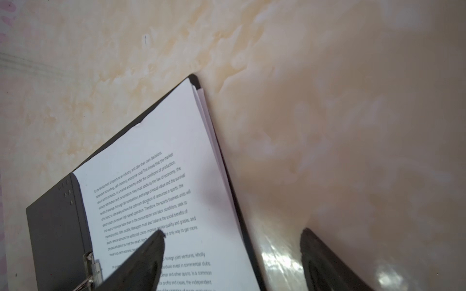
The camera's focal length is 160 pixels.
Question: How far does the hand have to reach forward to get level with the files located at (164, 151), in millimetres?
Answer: 69 millimetres

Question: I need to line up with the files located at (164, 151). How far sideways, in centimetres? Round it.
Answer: Left: 6 centimetres

